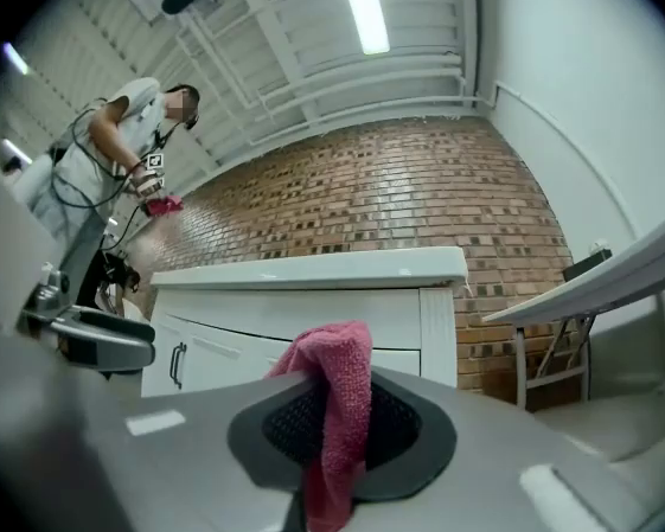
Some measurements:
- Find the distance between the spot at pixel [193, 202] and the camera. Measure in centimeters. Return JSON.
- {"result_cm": 217.7}
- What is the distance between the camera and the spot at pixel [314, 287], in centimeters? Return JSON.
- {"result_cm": 31.3}
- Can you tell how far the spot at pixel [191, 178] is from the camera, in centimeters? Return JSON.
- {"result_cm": 244.1}
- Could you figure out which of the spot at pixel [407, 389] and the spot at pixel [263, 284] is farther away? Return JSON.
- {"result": "spot at pixel [263, 284]"}
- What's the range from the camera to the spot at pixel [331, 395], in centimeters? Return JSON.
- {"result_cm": 8.0}
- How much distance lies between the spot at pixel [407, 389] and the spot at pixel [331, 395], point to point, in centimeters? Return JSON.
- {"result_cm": 3.9}
